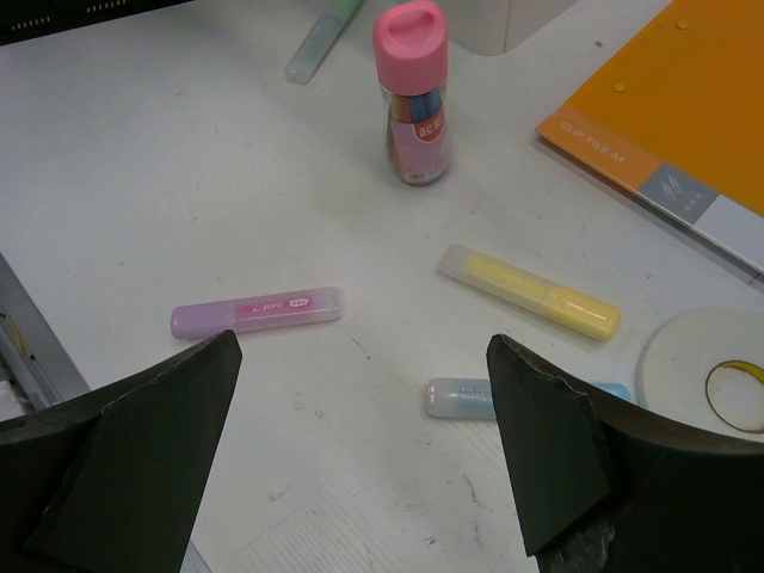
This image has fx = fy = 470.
Ignoring sideways offset, the purple highlighter at (257, 313) is ahead of the fingertips along the gripper's pointing direction by 10.8 cm.
The remaining forward travel before the fingers are even with the blue highlighter at (460, 398) is 5.1 cm.
Relative to the jaws, the side-to-side position of the pink-capped jar is 2.3 cm to the right.
Distance from the claw tips to the white tape roll is estimated at 23.6 cm.
The yellow highlighter at (529, 290) lies to the gripper's right.
The approach depth from the fingertips to the yellow highlighter at (529, 290) is about 11.0 cm.
The along-axis distance from the fingertips to the pink-capped jar works out to 18.4 cm.
To be in line with the blue highlighter at (460, 398), the fingertips should slide 5.4 cm to the right.
